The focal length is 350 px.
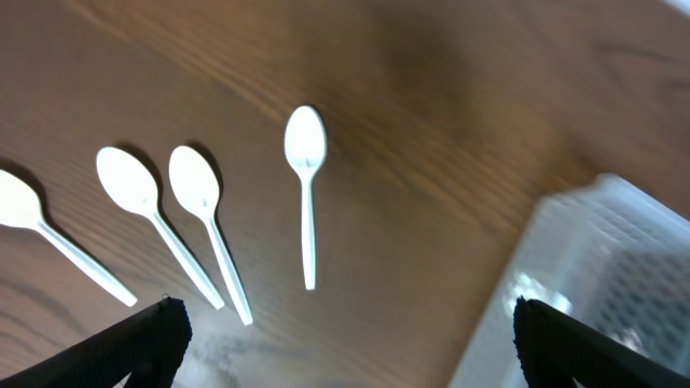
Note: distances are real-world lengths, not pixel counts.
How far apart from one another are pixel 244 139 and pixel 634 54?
1.461ft

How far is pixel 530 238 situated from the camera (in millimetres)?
350

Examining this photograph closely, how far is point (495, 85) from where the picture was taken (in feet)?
1.210

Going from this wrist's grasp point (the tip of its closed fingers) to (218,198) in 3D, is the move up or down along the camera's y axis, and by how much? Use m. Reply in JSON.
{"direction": "up", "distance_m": 0.030}

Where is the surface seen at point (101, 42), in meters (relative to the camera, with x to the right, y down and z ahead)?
(-0.223, -0.138, 0.314)

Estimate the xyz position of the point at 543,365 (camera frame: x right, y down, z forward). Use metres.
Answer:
(0.047, 0.041, 0.082)

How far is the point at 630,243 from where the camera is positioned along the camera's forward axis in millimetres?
359

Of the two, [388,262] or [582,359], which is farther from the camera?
[388,262]

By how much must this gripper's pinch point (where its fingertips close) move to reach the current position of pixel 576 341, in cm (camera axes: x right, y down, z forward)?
(4.7, -0.4, -2.5)

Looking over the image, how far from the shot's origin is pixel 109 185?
299 mm

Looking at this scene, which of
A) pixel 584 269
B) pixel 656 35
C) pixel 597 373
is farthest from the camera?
pixel 656 35

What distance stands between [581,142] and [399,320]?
0.276m

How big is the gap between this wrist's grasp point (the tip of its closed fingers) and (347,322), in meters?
0.250

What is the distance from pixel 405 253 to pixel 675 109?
14.30 inches

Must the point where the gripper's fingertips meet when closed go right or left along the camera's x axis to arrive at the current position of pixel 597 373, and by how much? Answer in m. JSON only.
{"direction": "right", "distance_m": 0.047}

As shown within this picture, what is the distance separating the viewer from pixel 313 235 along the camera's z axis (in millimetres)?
329

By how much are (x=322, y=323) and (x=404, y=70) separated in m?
0.261

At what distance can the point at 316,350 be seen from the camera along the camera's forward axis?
0.324 meters

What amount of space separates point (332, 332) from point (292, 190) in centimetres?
13.8

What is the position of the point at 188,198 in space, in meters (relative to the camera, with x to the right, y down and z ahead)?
(-0.142, 0.004, 0.311)

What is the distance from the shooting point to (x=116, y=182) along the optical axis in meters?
0.300

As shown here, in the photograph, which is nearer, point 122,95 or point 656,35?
point 122,95

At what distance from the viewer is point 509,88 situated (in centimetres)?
37.1

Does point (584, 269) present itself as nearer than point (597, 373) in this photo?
No

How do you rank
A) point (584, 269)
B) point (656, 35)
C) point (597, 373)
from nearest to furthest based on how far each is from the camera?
point (597, 373) → point (584, 269) → point (656, 35)

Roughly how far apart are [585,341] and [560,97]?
387mm

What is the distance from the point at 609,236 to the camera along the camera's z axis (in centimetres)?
36.7
